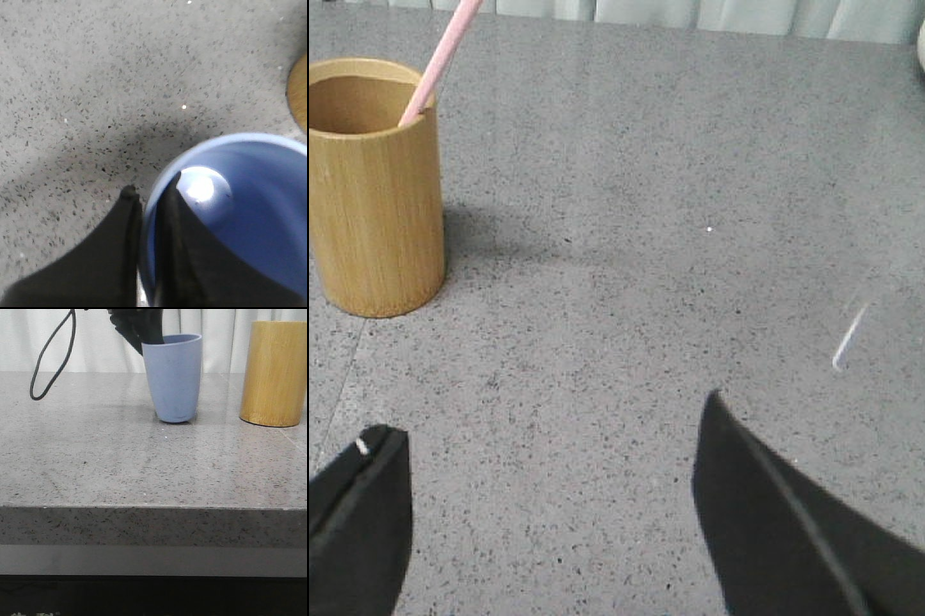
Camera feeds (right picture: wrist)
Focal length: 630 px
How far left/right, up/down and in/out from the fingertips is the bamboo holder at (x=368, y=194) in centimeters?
9.1 left / 0.4 up / 22.4 forward
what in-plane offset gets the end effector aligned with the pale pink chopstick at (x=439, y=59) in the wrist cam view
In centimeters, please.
5.0 left / 6.9 up
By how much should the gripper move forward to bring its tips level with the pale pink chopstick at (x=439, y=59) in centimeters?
21.6
